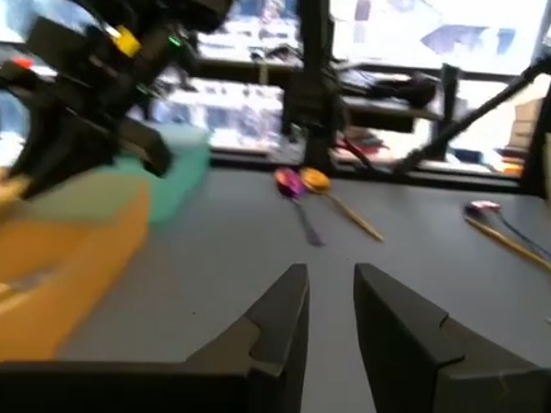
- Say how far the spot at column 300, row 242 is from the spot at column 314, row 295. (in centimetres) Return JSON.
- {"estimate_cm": 10.5}
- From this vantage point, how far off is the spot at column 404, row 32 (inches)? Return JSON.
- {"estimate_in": 120.9}
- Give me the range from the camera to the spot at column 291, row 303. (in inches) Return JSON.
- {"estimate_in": 3.1}
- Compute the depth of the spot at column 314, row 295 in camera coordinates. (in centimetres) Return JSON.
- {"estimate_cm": 38.8}
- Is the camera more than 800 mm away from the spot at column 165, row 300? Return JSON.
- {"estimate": false}
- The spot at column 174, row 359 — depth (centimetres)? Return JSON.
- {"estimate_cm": 30.7}
